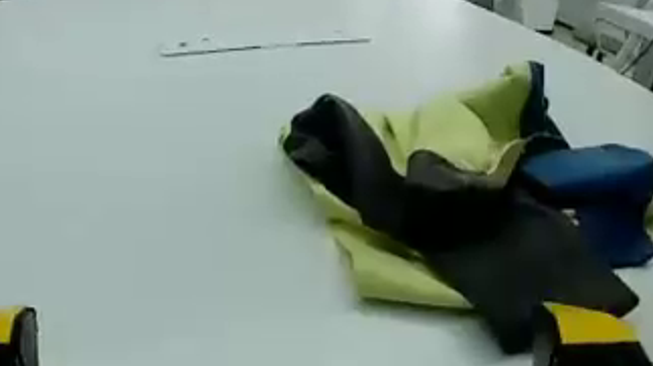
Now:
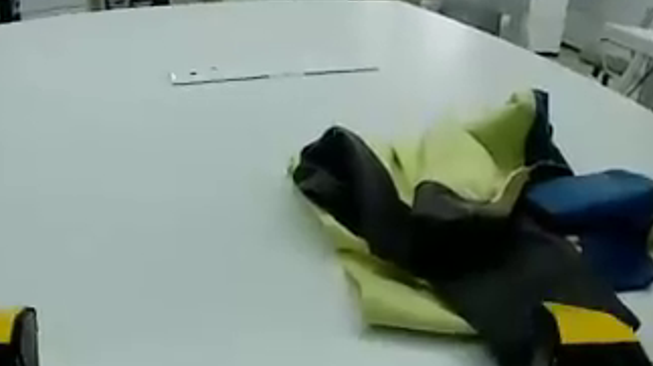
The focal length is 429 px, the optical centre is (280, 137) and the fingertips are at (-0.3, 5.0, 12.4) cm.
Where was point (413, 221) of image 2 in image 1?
[406, 190]
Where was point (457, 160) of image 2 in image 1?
[452, 130]
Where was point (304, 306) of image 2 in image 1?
[296, 284]
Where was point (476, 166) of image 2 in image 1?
[470, 137]
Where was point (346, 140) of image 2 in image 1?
[338, 108]
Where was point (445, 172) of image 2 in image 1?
[439, 142]
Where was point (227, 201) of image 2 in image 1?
[217, 172]
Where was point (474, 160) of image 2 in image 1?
[468, 131]
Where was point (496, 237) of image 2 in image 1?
[491, 208]
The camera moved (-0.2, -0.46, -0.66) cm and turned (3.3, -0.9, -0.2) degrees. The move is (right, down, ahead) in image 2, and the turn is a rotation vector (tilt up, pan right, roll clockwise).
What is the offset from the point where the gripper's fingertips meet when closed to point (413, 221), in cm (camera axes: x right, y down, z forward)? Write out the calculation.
Same point in image 1: (406, 190)
Lens distortion: small
With the camera's turn undone = (406, 190) rotated by (-3.3, 0.9, 0.2) degrees = (414, 216)
Disparity in y = 216 - 221 = -5 px, too small to triangulate
Depth by eye ≈ 24.4 cm
Right of the camera ≈ 7.9 cm
Down from the camera ≈ 5.0 cm
From the fingertips = (right, down, depth) - fingertips = (7.9, 5.0, 24.4) - (-0.3, 5.0, 12.4) = (8.2, 0.0, 12.0) cm
Between the fingers? no
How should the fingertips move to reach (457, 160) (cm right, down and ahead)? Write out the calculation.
Same point in image 1: (452, 130)
Lens distortion: small
With the camera's turn undone = (452, 130) rotated by (-3.3, 0.9, 0.2) degrees = (460, 155)
Disparity in y = 155 - 160 = -5 px, too small to triangulate
Depth by eye ≈ 31.2 cm
Right of the camera ≈ 13.7 cm
Down from the camera ≈ 1.8 cm
From the fingertips = (right, down, depth) - fingertips = (13.7, 1.8, 31.2) - (-0.3, 5.0, 12.4) = (14.0, -3.2, 18.8) cm
Between the fingers? no
